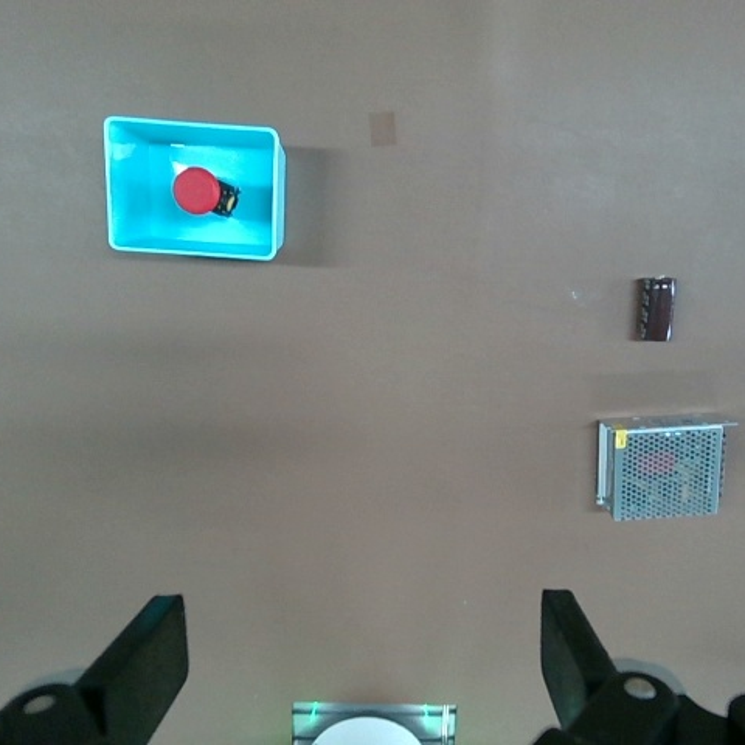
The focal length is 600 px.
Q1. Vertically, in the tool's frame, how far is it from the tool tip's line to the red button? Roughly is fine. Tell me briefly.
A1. Jog 8 in up.

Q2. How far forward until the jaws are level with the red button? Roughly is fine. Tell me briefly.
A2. Estimated 14 in.

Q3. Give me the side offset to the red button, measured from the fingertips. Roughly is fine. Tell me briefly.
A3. Probably 6 in left.

